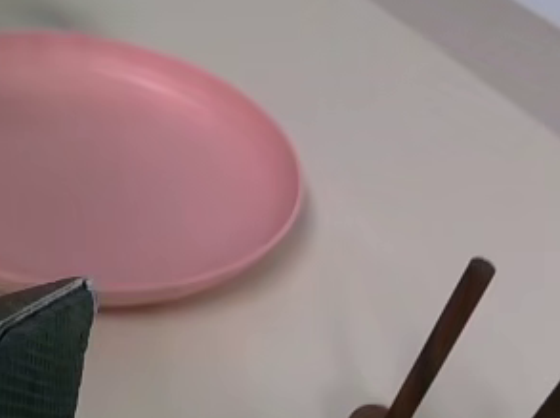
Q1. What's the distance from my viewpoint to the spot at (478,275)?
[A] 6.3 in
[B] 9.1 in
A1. B

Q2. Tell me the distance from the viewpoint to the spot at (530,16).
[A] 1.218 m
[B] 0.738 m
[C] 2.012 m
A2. B

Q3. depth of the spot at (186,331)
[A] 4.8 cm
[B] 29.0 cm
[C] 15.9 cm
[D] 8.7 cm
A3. B

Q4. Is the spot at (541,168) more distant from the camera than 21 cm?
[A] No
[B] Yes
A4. B

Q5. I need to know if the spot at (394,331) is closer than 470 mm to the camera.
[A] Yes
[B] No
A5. A

